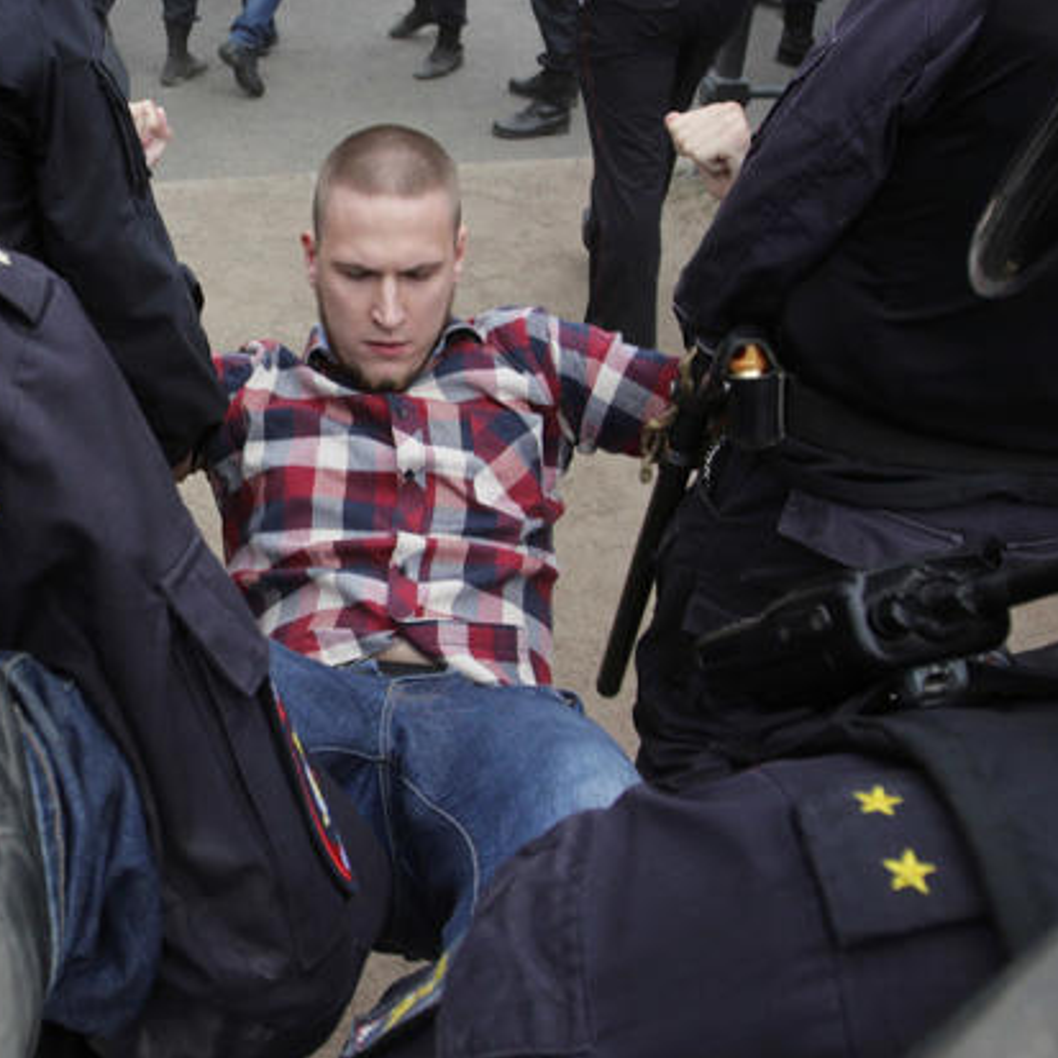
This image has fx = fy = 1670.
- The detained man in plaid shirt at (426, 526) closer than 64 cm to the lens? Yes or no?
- no
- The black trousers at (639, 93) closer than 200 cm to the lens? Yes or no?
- no
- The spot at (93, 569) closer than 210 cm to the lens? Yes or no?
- yes
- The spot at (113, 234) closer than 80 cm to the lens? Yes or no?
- no
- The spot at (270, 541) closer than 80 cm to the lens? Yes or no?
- no
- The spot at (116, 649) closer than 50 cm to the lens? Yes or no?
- no
